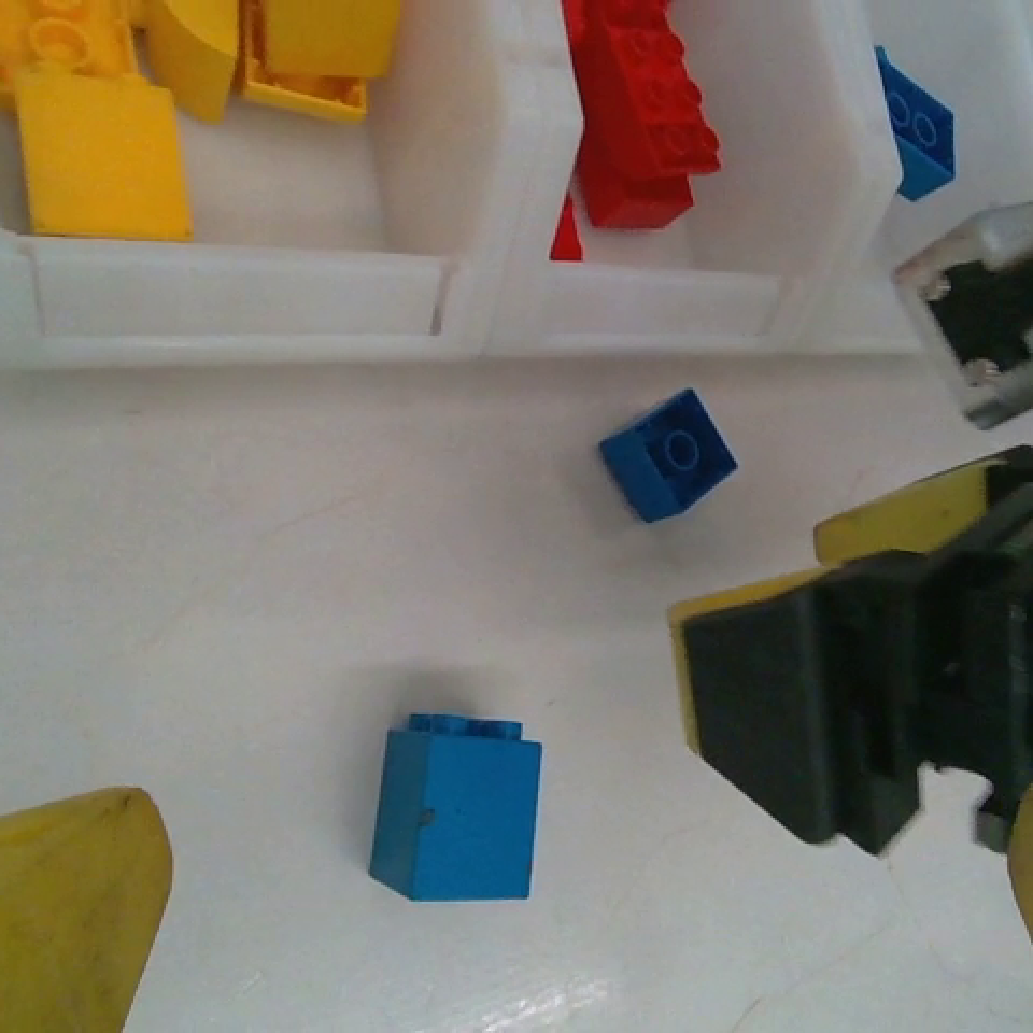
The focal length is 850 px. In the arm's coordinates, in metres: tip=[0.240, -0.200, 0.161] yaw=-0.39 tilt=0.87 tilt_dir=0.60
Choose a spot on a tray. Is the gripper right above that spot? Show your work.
Tray: at (248, 293)
Where the gripper would land: (274, 773)
Gap right in the image ≈ -0.024 m
Gap up in the image ≈ 0.108 m
Image right, in the arm's axes = (cos(yaw), sin(yaw)) = (cos(-0.39), sin(-0.39)) = (0.925, -0.380)
Image up, in the arm's axes = (-sin(yaw), cos(yaw)) = (0.380, 0.925)
Move = gap right · image right + gap up · image up = -0.024 · (0.925, -0.380) + 0.108 · (0.380, 0.925) = (0.019, 0.109) m
New position = tip + move = (0.240, -0.200) + (0.019, 0.109) = (0.259, -0.091) m
Length of the move = √(0.019² + 0.109²) = 0.111 m
Lined up (within 0.02 m)? 0.111 ≥ 0.02, so no
